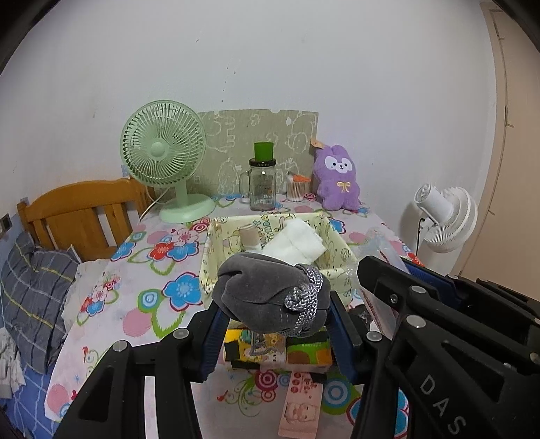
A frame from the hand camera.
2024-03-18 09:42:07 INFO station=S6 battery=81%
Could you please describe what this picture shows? A black robotic gripper holds a dark grey fabric item above a table with a floral covering, on which a fan, a jar, a patterned basket and a purple plush toy can be seen.
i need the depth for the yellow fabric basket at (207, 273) Depth: 0.241m.
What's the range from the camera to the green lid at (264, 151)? 0.543m.
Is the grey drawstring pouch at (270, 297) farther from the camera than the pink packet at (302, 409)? No
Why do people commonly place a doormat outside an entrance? A doormat allows people to wipe dirt and moisture from their shoes before entering.
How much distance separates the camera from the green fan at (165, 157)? That's 0.425m.
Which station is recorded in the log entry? Station S6
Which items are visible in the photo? Visible items include a green fan, a white fan, a jar with a green lid, a purple plush toy, a patterned basket, a wooden bench and a grey fabric item.
